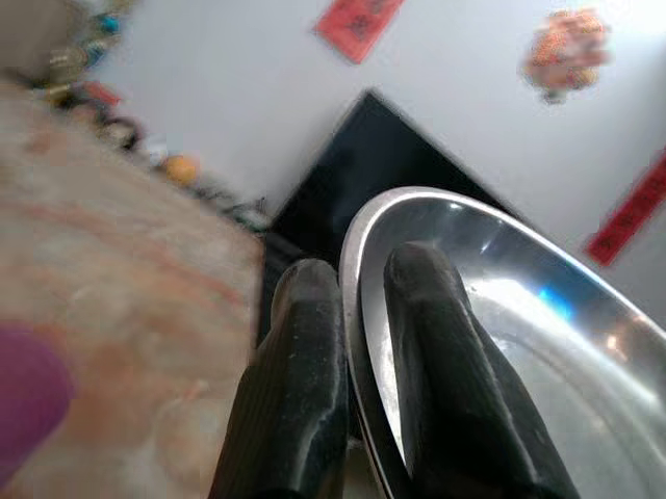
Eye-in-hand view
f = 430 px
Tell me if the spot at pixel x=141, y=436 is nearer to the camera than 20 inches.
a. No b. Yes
b
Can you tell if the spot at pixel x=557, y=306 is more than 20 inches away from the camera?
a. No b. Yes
a
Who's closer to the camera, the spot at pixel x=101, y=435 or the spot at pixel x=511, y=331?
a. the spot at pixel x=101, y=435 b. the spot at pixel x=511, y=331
b
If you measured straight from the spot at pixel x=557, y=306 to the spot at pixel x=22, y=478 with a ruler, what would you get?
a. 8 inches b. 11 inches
b
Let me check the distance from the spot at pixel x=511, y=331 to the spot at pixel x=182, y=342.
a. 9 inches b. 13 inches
b
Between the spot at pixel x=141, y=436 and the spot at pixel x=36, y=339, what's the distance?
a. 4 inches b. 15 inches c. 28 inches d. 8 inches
a
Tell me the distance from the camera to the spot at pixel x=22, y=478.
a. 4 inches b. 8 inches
b
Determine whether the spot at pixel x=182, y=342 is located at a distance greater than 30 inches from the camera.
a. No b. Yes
a
